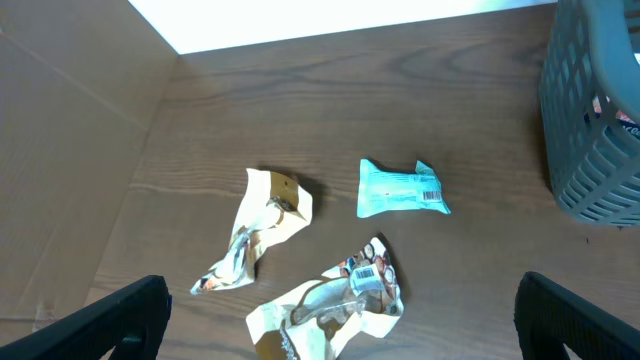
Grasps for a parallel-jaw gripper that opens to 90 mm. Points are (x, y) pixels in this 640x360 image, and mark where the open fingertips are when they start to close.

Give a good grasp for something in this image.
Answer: [[395, 171], [396, 216]]

